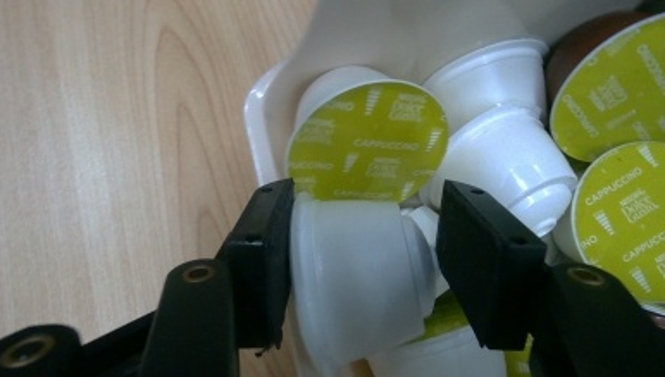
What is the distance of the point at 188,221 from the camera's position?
15.6 cm

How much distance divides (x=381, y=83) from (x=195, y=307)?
72 millimetres

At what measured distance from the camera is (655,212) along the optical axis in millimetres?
123

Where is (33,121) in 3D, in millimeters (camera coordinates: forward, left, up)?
(150, 121, 27)

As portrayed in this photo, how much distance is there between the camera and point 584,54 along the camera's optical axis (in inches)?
4.48

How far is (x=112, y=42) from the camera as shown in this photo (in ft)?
0.542

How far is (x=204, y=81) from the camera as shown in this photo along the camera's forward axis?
0.564ft

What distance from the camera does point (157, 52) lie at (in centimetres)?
16.9

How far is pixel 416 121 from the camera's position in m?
0.111

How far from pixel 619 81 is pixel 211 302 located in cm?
13.2

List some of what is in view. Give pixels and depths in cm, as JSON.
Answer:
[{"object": "green-lidded capsule", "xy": [367, 142], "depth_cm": 11.1}]

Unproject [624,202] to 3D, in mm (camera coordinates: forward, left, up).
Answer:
(124, -97, -5)

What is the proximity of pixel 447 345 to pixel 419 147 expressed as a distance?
0.066m

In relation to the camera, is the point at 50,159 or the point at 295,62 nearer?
the point at 295,62

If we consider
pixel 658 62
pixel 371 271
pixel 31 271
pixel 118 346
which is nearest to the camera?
pixel 118 346

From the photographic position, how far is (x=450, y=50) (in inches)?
5.10

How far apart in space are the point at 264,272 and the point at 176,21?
0.152 metres

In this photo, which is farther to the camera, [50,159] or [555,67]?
[50,159]
